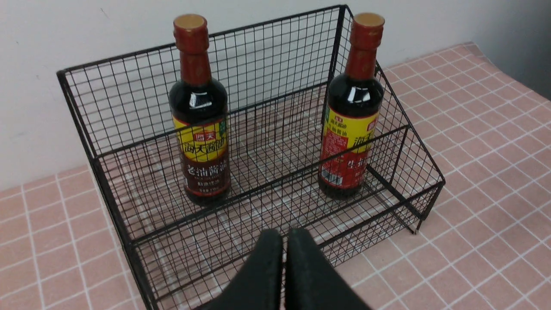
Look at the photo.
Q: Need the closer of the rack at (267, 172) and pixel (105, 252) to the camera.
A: Of the rack at (267, 172) and pixel (105, 252), the camera is closer to pixel (105, 252).
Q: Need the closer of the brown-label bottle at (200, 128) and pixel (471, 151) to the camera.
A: Of the brown-label bottle at (200, 128) and pixel (471, 151), the camera is closer to the brown-label bottle at (200, 128).
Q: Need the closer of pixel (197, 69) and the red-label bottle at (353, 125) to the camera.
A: Of pixel (197, 69) and the red-label bottle at (353, 125), the camera is closer to pixel (197, 69).
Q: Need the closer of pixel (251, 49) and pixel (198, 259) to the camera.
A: Of pixel (251, 49) and pixel (198, 259), the camera is closer to pixel (198, 259).
